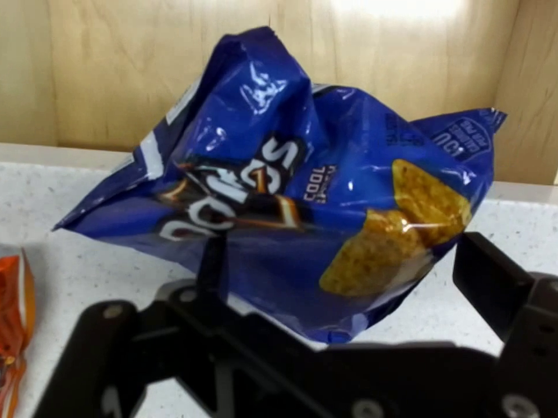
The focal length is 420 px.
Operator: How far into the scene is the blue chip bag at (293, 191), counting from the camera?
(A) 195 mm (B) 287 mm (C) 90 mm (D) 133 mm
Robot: (D)
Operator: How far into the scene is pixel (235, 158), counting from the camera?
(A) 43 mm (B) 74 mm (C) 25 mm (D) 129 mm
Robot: (D)
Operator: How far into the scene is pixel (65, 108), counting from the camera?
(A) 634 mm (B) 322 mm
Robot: (B)
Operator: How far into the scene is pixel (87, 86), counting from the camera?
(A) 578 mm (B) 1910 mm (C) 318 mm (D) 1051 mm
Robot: (C)
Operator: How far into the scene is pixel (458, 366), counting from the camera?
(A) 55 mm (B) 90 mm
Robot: (B)
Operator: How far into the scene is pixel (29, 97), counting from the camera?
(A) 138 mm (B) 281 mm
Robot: (B)
